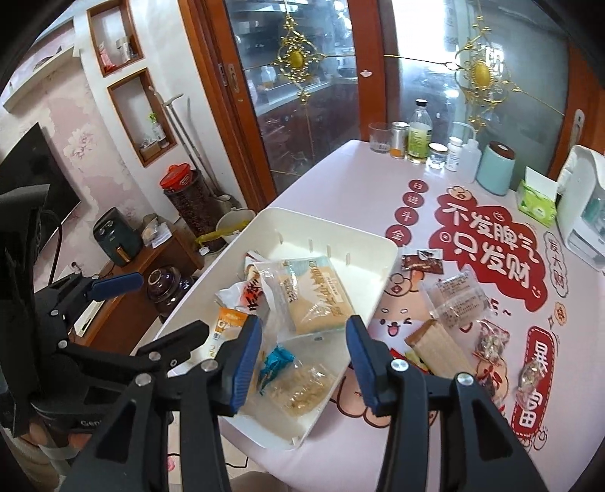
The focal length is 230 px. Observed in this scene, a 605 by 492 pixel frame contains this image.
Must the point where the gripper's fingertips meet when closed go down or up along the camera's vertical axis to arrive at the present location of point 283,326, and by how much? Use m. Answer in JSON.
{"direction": "down", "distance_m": 0.052}

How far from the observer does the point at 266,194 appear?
4.539ft

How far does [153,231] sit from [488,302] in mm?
1462

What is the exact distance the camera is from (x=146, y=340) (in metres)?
1.159

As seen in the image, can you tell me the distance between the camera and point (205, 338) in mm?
133

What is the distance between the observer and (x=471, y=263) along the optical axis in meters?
0.366

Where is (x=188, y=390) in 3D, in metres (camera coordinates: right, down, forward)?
(-0.039, 0.044, 0.062)

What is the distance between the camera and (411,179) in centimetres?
54.7

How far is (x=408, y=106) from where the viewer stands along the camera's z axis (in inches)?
21.93

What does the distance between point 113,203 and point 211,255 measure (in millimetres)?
784

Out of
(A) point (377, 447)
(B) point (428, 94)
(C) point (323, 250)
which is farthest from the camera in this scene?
(B) point (428, 94)

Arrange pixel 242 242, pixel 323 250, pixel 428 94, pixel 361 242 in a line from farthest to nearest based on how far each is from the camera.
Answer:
pixel 428 94 → pixel 323 250 → pixel 242 242 → pixel 361 242

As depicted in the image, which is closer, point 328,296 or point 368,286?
point 328,296

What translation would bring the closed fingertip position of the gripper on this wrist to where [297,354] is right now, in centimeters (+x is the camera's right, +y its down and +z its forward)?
(-1.0, 10.1, 19.3)

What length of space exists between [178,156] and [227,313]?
1389 millimetres

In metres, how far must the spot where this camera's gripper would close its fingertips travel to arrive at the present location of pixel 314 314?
0.182

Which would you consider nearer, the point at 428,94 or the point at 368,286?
the point at 368,286

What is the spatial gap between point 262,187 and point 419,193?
102.9cm

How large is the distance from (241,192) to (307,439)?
4.591 feet

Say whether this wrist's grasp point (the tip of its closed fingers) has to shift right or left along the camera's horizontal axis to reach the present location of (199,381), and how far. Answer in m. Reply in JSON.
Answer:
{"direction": "left", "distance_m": 0.038}

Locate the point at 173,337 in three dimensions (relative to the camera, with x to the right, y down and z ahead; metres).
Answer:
(-0.075, 0.045, 0.113)

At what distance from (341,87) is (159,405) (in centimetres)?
90.2

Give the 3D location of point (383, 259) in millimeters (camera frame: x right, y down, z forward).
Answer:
(125, -1, 347)

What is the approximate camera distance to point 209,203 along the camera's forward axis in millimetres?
1335

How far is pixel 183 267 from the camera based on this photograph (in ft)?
4.331

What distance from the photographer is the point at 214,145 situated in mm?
1184
